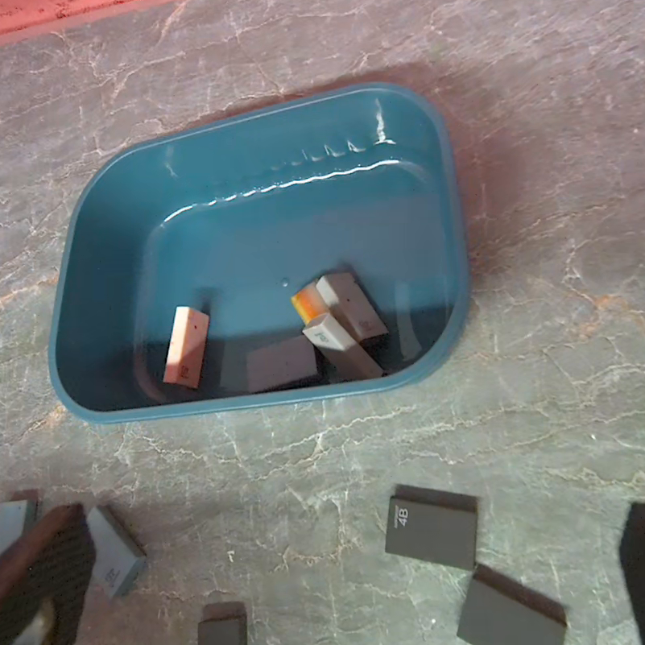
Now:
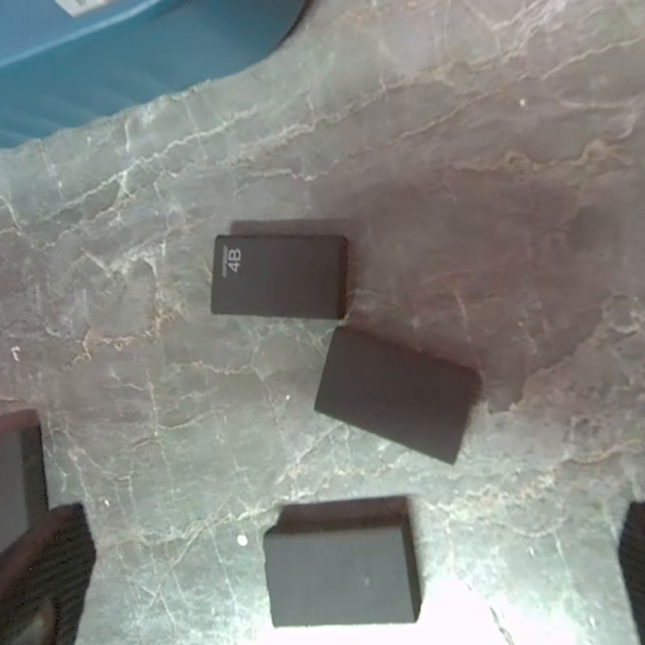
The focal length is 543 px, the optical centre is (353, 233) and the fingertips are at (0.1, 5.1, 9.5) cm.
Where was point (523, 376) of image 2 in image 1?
[597, 630]
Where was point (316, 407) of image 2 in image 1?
[458, 633]
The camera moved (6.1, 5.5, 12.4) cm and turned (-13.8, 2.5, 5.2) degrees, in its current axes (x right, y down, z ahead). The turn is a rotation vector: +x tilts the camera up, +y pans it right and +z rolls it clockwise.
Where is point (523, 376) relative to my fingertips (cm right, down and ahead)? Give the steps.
In image 1: (597, 630)
Lens distortion: small, but non-square pixels can throw off triangulation
Depth ≈ 16.0 cm
Right of the camera ≈ 5.0 cm
Down from the camera ≈ 3.9 cm
Offset = (right, down, depth) - fingertips = (5.0, 3.9, 16.0) - (0.1, 5.1, 9.5) = (4.9, -1.2, 6.5) cm
Between the fingers? no
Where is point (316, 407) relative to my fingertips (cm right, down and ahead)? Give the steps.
In image 1: (458, 633)
Lens distortion: small
Corrected for the turn = (458, 633) rotated by (13.8, -2.5, -5.2) degrees = (447, 449)
Parallax in x = 447 - 316 = 131 px
Pixels from centre = 447 - 353 = 94 px
Depth = (focal length · move right - pixels from centre · move ahead) / parallax = (543 · 6.1 - 94 · 12.4) / 131 = (3312.3 - 1165.6) / 131 = 2146.7 / 131 = 16.4 cm
Right of the camera ≈ -1.1 cm
Down from the camera ≈ 4.9 cm
Offset = (right, down, depth) - fingertips = (-1.1, 4.9, 16.4) - (0.1, 5.1, 9.5) = (-1.2, -0.2, 6.9) cm
Between the fingers? no
